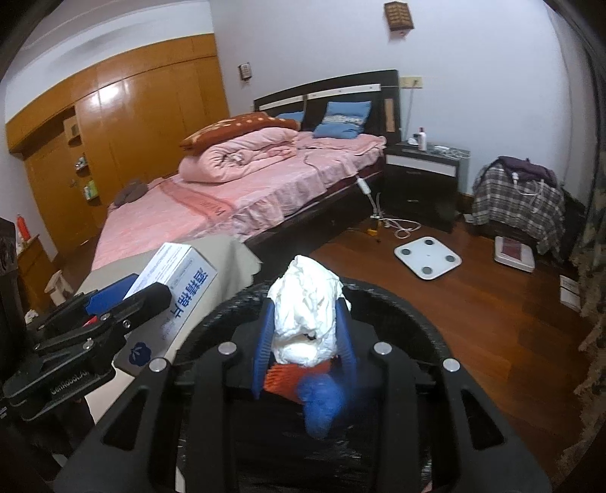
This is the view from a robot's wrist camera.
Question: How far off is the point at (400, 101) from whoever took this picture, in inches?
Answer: 52.4

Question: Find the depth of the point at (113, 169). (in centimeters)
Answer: 221.9

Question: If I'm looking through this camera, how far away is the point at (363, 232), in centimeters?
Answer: 140.3

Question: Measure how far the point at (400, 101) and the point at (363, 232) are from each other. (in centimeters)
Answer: 102.4

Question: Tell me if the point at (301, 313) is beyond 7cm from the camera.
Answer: yes

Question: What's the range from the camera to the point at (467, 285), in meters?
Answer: 0.874

